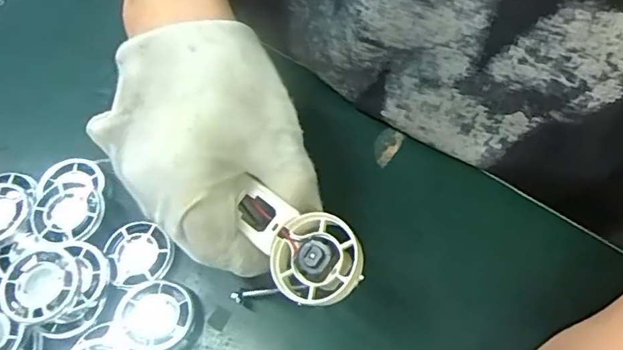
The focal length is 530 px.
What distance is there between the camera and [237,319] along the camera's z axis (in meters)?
0.31

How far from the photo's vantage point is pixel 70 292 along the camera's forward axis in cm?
29.8

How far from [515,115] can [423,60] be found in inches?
2.39

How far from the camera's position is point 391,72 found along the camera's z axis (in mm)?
301

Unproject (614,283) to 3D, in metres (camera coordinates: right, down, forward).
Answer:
(0.159, 0.057, 0.266)

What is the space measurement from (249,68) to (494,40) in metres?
0.12

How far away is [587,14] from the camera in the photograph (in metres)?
0.20

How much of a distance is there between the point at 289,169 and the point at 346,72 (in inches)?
3.78

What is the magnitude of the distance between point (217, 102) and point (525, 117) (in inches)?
6.59

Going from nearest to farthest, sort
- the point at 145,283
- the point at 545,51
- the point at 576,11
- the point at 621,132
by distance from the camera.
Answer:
the point at 576,11, the point at 545,51, the point at 621,132, the point at 145,283

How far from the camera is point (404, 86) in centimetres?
30.5

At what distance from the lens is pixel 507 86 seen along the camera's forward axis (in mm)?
270

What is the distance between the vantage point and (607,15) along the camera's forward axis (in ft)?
0.63

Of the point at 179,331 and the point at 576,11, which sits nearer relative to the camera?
the point at 576,11

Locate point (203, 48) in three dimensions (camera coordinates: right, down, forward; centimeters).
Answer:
(-4.7, -5.7, 24.0)

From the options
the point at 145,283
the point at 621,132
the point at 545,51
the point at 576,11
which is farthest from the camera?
the point at 145,283

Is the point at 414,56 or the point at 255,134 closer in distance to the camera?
the point at 255,134

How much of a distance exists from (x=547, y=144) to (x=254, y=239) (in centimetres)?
16.9

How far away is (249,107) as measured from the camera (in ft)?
0.80

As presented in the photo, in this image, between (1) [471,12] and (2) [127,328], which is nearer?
(1) [471,12]

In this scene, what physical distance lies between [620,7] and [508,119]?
108mm

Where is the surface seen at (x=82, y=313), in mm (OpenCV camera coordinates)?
(-120, 73, 305)

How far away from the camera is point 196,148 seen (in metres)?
0.23
